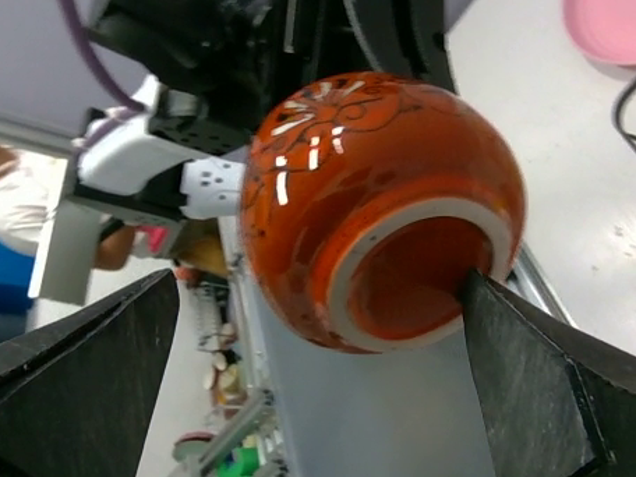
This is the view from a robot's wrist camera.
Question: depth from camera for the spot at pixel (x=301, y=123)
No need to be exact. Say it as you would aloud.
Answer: Fourteen centimetres.

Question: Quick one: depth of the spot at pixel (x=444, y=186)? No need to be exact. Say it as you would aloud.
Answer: Thirteen centimetres.

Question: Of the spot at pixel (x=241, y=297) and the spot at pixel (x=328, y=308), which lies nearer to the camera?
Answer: The spot at pixel (x=328, y=308).

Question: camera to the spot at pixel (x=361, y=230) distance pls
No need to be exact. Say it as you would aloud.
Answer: Thirteen centimetres.

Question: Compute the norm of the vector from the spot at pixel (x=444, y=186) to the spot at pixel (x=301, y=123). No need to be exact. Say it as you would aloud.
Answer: Four centimetres.

